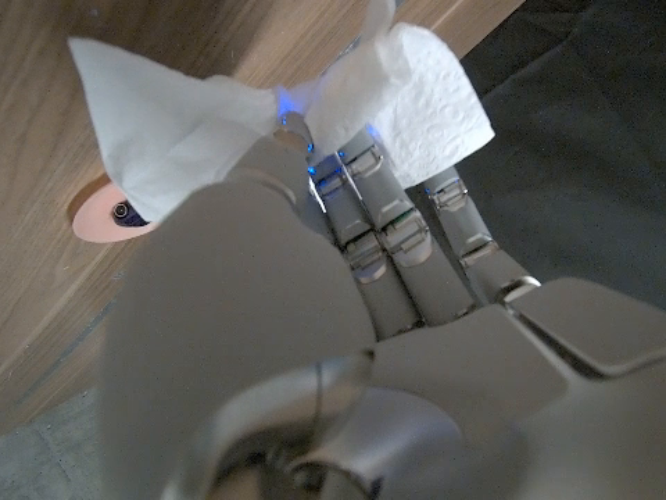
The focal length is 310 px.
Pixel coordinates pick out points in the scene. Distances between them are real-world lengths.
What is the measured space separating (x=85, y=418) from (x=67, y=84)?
3.112 feet

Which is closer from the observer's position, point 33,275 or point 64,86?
point 64,86

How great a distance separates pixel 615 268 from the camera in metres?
0.42

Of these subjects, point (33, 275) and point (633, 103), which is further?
point (633, 103)

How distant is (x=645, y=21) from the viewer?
1.224ft

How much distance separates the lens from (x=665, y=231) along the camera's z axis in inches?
15.38

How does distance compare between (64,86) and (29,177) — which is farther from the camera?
(29,177)

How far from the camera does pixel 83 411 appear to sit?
84.0 centimetres

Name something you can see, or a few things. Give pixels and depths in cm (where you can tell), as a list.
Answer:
- tape roll [115,218]: 27.3 cm
- cloth [212,114]

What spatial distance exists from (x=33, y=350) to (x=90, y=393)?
21.67 inches

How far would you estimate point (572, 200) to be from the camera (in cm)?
43.2

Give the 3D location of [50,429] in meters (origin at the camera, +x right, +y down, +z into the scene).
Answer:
(-0.654, 0.388, 0.789)

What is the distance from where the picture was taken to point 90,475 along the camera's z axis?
0.79 meters

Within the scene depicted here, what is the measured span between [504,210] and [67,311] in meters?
0.60

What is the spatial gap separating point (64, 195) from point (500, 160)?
51.2cm

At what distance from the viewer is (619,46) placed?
0.39 meters

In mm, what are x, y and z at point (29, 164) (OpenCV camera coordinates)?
(-169, -44, 195)

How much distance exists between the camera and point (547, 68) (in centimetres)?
42.3
